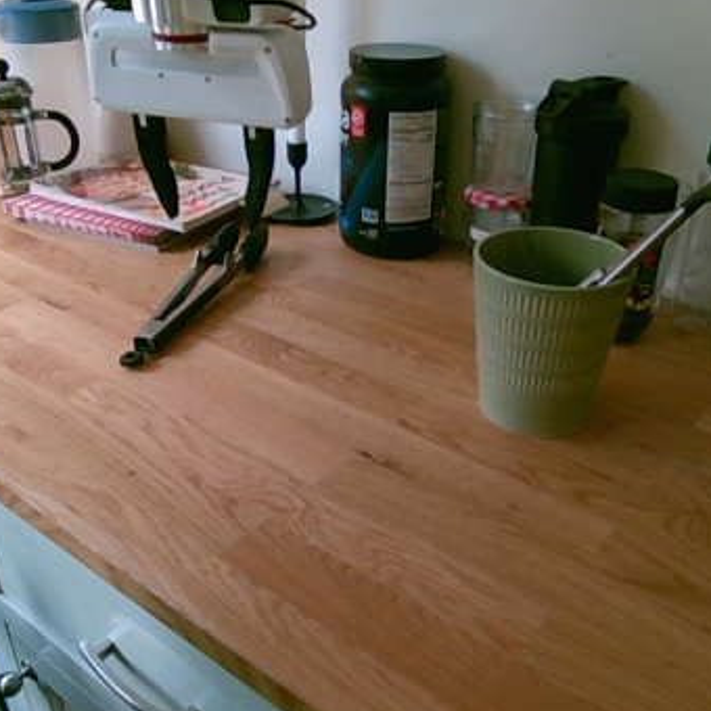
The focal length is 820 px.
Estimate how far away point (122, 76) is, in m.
0.694
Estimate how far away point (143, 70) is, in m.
0.683
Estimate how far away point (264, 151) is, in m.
0.698
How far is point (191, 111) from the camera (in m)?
0.685
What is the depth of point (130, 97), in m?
0.701
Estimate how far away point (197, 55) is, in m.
0.658
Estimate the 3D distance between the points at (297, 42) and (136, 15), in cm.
12.7
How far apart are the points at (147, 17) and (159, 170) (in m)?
0.140
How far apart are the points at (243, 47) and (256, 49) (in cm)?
1.1
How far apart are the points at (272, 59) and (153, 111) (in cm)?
13.5
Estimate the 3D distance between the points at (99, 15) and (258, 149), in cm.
17.6
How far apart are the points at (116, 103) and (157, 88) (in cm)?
4.9
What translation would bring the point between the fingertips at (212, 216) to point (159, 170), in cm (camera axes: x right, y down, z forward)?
-4.5, -3.8, -1.6
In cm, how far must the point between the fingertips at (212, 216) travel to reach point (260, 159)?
8.4
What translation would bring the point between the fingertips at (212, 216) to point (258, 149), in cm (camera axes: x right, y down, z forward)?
4.9, -4.2, -6.8
